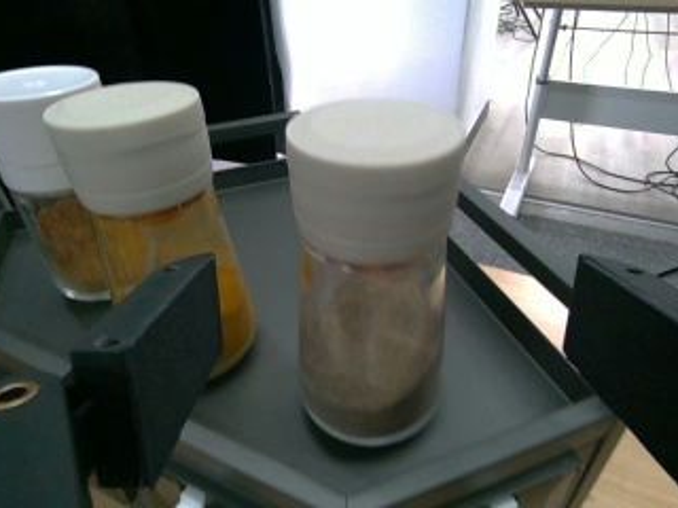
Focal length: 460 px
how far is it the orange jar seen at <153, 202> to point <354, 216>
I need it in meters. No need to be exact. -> 0.09
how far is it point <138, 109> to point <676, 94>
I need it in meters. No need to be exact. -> 1.92
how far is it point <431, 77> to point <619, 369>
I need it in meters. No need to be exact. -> 1.89
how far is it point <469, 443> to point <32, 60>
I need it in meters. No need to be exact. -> 1.41
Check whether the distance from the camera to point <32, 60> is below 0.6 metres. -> No
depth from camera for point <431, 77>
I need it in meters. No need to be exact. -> 1.80
